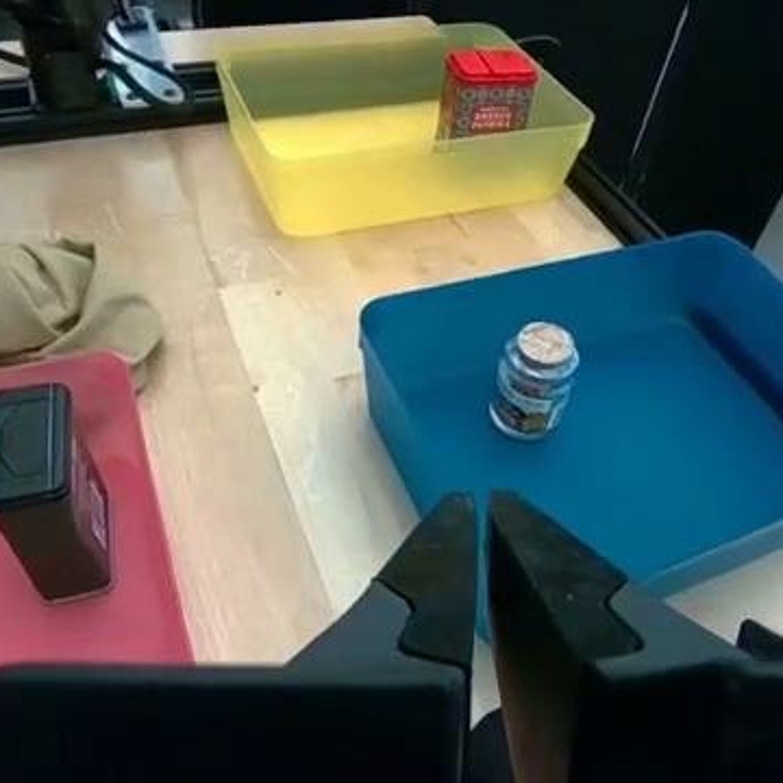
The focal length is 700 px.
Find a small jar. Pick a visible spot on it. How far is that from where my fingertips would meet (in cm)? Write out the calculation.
Where the fingertips would meet: at (474, 515), depth ≈ 10.9 cm
Small jar: at (538, 366), depth ≈ 36.1 cm
Forward = object depth − fingertip depth = 36.1 − 10.9 = 25.2 cm
Right of the fingertips ≈ 5.7 cm
Down from the fingertips ≈ -3.3 cm
Straight-line distance = √(forward² + right² + down²) = √(25.2² + 5.7² + (-3.3)²) = 26.0 cm
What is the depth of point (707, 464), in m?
0.401
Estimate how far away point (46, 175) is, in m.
0.521
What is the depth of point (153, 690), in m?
0.035
